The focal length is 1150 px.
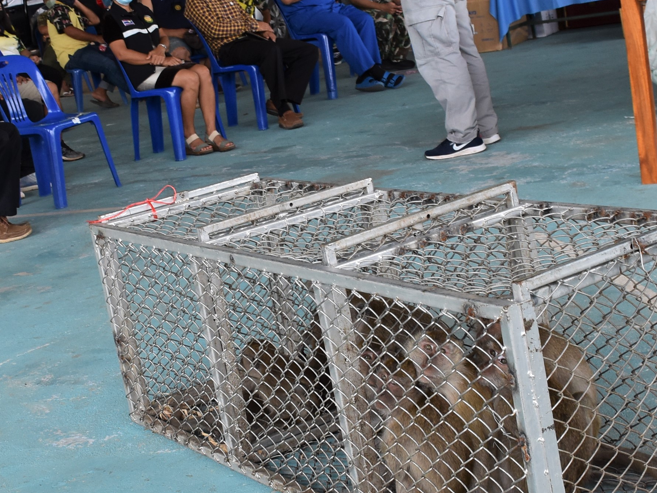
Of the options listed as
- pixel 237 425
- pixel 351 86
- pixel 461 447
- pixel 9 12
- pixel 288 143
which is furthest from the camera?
pixel 9 12

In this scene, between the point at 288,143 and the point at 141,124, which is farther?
the point at 141,124

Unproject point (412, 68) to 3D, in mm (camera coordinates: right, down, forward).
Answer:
(672, -1436, 9219)

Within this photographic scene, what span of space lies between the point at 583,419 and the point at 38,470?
1337 millimetres

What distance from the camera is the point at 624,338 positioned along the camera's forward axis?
3.03 meters

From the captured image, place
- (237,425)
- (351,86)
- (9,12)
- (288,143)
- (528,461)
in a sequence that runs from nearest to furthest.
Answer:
(528,461), (237,425), (288,143), (351,86), (9,12)

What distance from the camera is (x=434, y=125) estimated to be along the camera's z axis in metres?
6.54

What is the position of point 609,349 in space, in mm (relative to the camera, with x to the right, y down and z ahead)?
(699, 254, 2935)

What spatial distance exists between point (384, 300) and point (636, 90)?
8.43 ft

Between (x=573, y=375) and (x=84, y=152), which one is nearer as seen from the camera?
(x=573, y=375)

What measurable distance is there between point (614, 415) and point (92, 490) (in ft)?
3.86

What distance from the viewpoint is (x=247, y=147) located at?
689cm

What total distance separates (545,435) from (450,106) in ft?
12.3

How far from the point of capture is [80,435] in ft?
9.76

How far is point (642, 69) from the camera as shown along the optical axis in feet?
14.6

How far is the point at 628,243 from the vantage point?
1928mm

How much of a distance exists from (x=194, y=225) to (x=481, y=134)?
10.3 ft

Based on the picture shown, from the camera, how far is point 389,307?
2141 millimetres

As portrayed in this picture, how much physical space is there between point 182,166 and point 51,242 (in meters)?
1.62

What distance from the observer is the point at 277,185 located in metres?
3.11

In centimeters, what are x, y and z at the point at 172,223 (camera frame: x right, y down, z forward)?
(-38, -6, 281)

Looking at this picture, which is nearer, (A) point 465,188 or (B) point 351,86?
(A) point 465,188

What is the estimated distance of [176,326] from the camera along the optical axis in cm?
283
